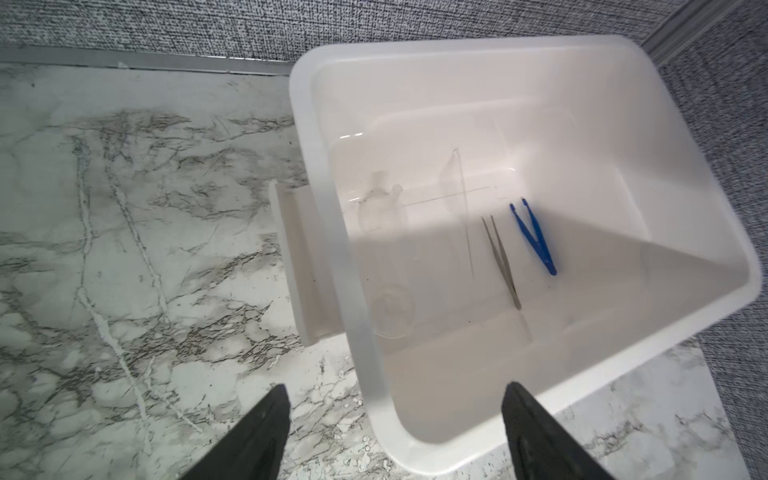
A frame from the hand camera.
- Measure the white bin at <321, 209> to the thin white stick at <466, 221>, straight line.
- Approximately 255 mm.
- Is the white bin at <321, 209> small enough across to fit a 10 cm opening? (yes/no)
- no
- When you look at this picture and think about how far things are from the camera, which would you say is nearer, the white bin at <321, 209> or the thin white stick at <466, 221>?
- The white bin sits closer.
